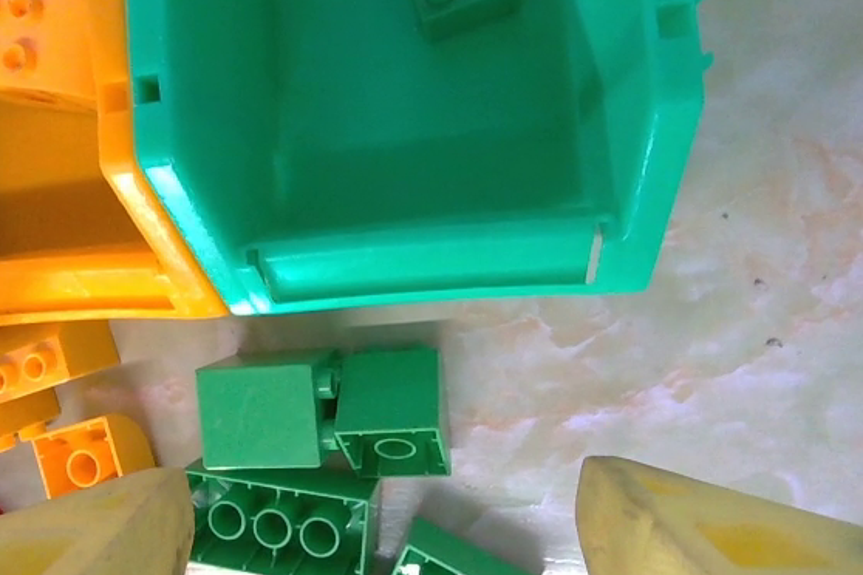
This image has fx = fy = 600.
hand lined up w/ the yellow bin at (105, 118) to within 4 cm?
nope
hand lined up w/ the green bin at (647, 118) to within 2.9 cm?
nope
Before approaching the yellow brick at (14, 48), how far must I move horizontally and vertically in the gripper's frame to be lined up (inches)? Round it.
4 in to the left, 2 in up
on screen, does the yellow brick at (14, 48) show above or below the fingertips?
above
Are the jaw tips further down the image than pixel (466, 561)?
nope
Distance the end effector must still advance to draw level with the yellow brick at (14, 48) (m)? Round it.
0.12 m
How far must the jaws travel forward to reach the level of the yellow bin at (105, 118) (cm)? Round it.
7 cm
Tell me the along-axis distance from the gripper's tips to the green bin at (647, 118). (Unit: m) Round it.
0.05 m
